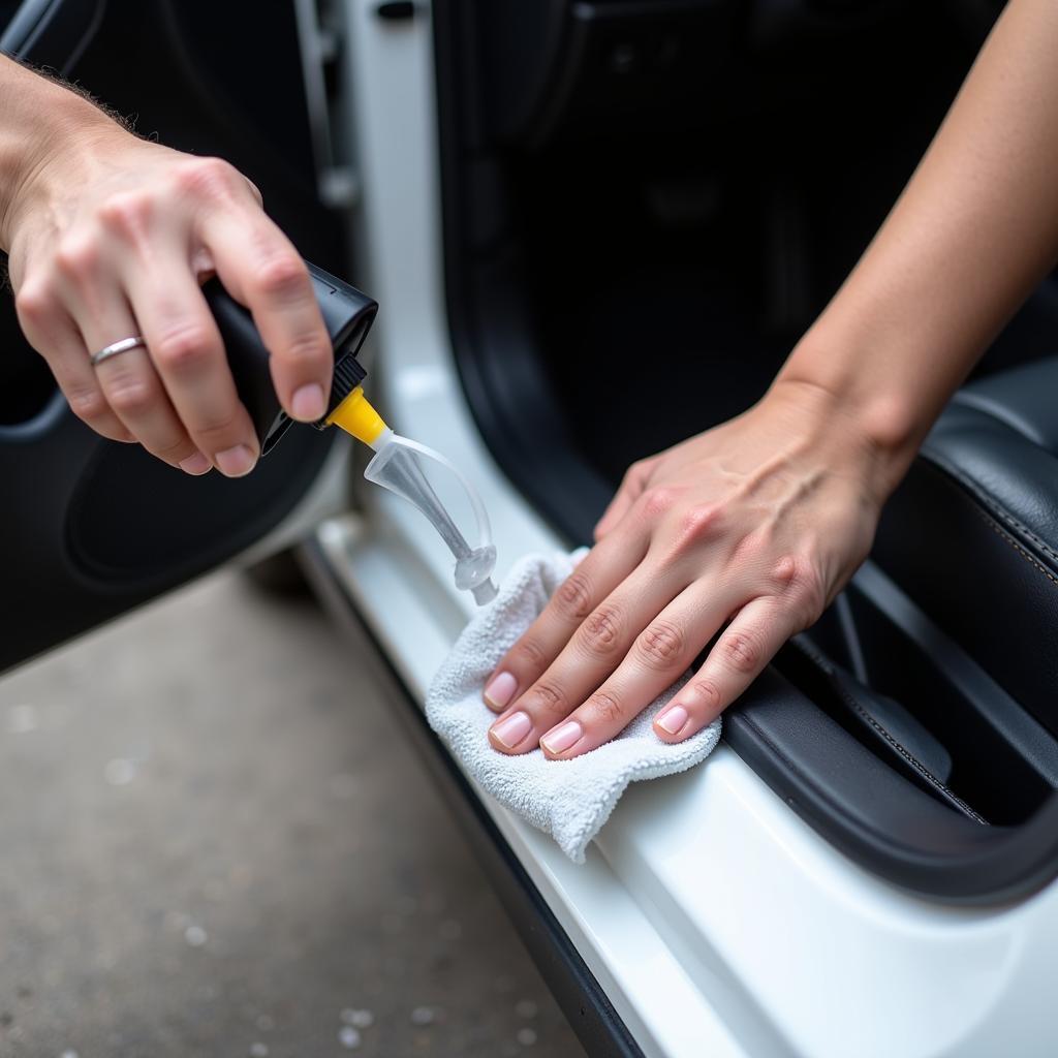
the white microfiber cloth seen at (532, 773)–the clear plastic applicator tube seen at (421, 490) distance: 11 cm.
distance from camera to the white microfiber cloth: 55 cm.
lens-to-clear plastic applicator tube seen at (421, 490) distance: 58 cm.
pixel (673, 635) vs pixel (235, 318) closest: Pixel (235, 318).
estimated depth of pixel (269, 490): 77 cm.
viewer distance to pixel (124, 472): 67 cm.
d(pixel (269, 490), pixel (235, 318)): 29 cm.
